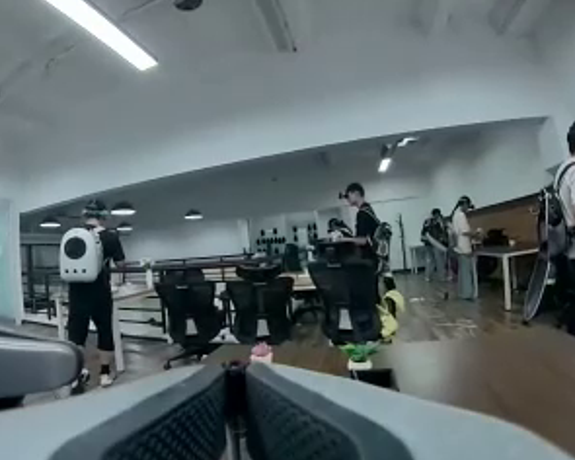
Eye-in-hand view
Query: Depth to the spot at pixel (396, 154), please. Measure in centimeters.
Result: 554 centimetres
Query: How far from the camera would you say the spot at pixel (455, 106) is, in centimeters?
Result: 283 centimetres
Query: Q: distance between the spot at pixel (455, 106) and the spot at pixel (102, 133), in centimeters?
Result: 464 centimetres
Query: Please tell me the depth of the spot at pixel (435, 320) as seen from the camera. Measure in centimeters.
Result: 354 centimetres
